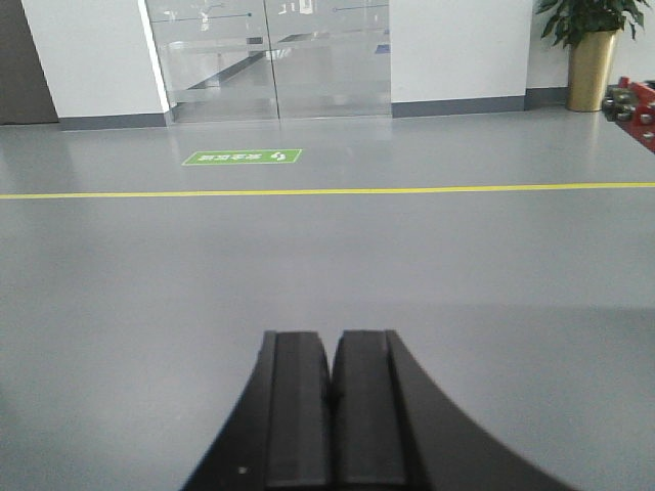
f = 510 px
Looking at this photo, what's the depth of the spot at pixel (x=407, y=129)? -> 11.2 feet.
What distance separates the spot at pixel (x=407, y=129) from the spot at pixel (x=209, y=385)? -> 8.0 feet.
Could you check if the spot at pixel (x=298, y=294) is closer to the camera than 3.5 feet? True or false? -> False.
